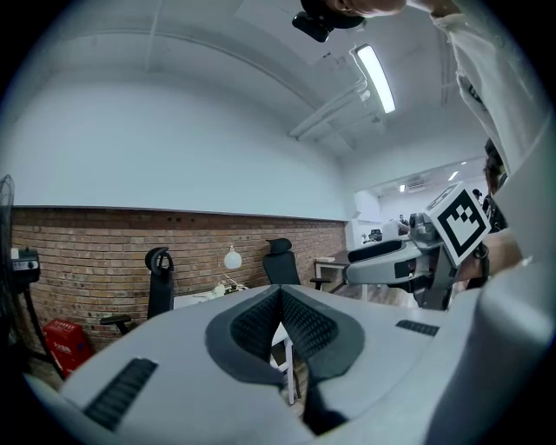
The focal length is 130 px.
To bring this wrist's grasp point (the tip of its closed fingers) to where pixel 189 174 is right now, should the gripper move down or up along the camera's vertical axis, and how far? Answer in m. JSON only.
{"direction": "up", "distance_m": 0.441}

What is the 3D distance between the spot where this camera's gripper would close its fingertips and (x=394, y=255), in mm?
122

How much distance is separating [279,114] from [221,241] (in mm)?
2081

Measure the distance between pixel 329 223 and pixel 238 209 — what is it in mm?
1834

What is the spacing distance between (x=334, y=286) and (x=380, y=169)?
2603 mm

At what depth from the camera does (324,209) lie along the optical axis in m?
2.12

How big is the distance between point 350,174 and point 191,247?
130.82 inches

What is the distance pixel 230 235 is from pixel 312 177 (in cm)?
155.5

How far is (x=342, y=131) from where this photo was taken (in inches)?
89.22

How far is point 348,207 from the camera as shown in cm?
280.2

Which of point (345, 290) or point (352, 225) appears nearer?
point (345, 290)

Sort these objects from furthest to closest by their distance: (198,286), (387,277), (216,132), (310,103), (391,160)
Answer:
(391,160), (310,103), (216,132), (198,286), (387,277)

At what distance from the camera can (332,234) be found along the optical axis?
7.969 feet

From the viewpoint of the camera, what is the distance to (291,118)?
1.86 m

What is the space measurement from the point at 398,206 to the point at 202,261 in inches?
273.99

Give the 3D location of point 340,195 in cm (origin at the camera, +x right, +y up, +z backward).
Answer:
(135.9, 56.1, -268.1)

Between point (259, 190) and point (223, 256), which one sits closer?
point (223, 256)

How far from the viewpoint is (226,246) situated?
3.838 ft

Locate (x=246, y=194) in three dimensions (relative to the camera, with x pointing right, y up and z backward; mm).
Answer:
(-315, 266, -1238)

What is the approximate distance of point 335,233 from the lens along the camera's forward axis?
8.284ft

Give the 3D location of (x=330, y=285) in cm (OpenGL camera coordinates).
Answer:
(93.9, -116.2, -215.1)

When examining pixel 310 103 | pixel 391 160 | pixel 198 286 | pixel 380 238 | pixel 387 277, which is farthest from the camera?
pixel 380 238

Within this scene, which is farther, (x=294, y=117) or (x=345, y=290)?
(x=345, y=290)

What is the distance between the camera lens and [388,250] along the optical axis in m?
0.17

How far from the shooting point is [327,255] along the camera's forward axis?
7.268 ft

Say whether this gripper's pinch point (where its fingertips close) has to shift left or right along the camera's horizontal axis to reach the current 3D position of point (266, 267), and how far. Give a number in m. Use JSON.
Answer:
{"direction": "left", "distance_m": 0.122}

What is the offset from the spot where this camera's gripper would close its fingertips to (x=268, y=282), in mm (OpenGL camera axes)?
(-128, -622, -1272)
